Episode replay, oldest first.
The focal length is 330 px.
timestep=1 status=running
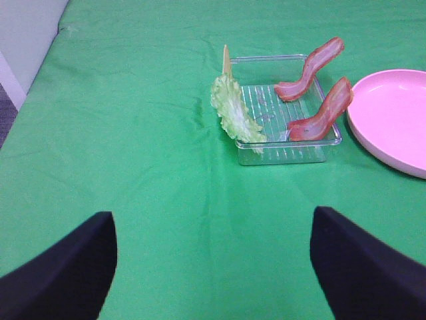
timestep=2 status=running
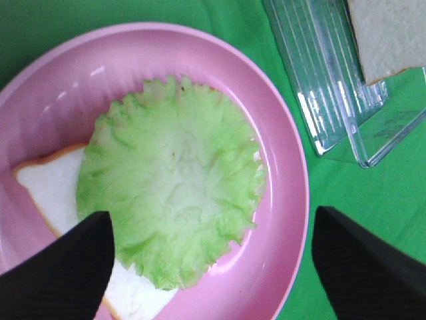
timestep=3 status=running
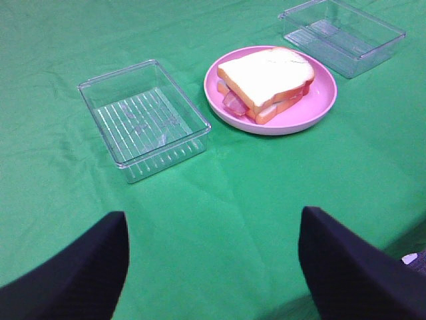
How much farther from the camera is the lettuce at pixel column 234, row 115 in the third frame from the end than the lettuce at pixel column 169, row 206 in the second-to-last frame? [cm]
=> 24.7 cm.
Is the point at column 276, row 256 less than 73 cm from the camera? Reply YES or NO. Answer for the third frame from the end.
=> YES.
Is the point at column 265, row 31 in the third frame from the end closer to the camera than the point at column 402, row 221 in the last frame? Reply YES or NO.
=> NO.
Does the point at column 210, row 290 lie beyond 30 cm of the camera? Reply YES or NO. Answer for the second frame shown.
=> NO.
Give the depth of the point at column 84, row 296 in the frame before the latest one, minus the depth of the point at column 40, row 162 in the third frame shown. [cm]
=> -37.1 cm.
